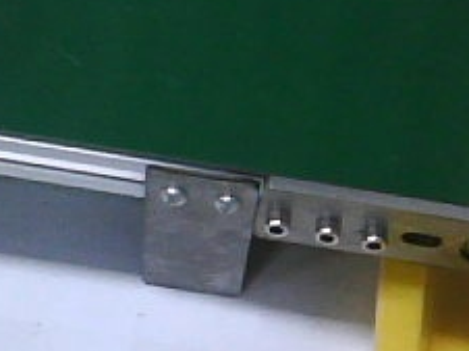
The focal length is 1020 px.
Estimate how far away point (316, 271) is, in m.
0.35
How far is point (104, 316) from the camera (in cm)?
33.7
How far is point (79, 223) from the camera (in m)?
0.35
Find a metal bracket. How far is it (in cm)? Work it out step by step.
Position in the image: (198, 212)
Edge pixels: (145, 224), (250, 238)
Size in pixels = sqrt((250 - 145)^2 + (238 - 224)^2) = 106 px
Physical size ≈ 3.2 cm
Depth = focal length * physical size / size in pixels = 1020 * 3.2 / 106 = 30.8 cm
